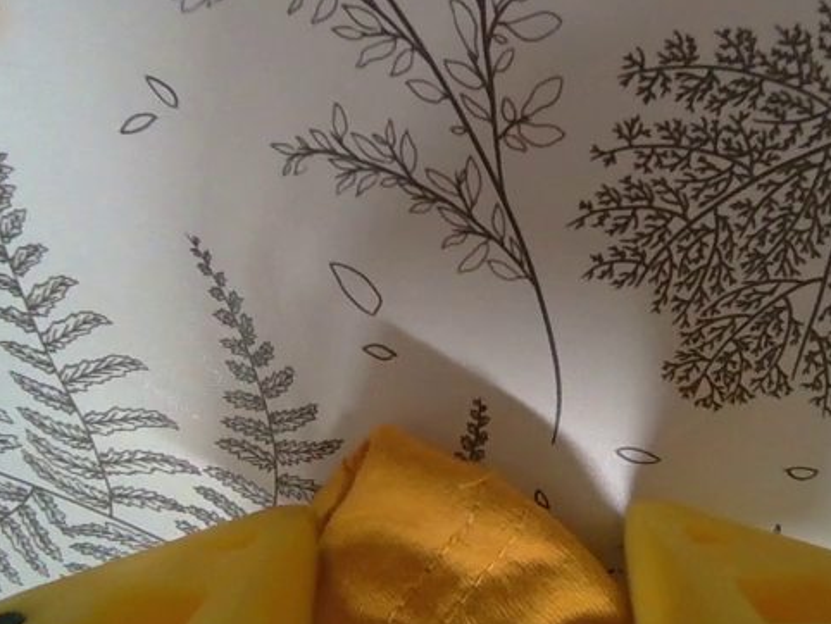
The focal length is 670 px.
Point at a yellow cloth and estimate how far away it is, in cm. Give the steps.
Position in the image: (457, 592)
Endpoints: (319, 563), (597, 563)
Apparent size = 597 - 319 = 278 px
True size ~ 3.8 cm
Distance = focal length * true size / apparent size = 670 * 3.8 / 278 = 9.2 cm
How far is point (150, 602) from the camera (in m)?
0.073
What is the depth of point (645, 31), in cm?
7.4
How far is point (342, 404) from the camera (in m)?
0.094
